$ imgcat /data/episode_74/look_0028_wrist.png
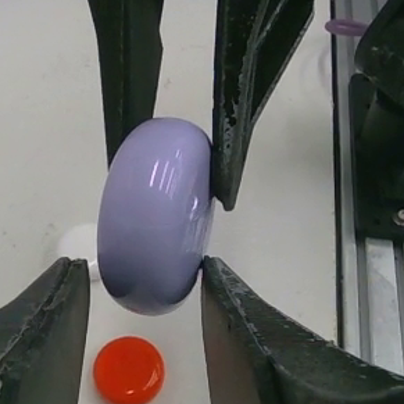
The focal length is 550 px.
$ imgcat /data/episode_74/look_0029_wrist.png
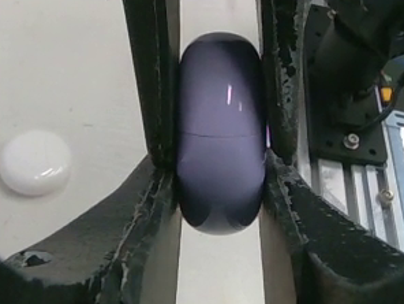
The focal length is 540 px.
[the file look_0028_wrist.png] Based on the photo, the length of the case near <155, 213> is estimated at 47 millimeters.
